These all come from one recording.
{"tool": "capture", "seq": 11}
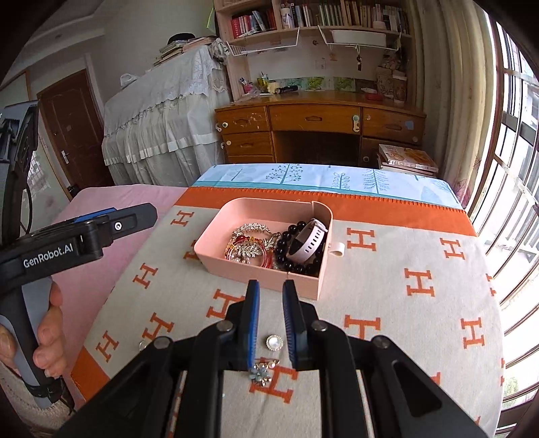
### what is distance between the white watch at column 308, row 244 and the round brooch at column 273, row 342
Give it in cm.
12.1 centimeters.

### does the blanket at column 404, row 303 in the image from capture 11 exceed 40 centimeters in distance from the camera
No.

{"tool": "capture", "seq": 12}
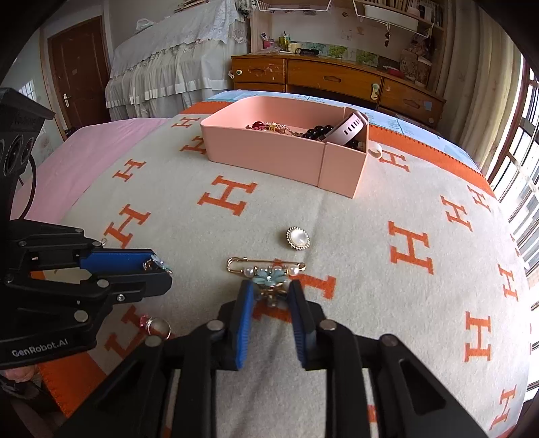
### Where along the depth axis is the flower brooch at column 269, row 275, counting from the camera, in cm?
12.7 centimeters.

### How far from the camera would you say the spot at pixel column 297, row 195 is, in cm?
18.6 centimeters.

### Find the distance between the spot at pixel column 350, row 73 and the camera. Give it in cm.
72.3 centimeters.

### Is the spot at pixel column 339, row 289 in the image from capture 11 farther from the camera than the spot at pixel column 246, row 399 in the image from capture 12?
Yes.

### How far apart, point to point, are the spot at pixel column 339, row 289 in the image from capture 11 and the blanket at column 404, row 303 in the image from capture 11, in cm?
9.2 centimeters.

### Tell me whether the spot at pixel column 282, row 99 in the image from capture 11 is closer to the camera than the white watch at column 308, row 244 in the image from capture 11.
No.

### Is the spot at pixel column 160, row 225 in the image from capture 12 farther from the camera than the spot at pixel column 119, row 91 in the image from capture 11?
No.

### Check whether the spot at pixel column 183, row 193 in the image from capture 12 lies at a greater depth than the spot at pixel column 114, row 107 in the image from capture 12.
No.

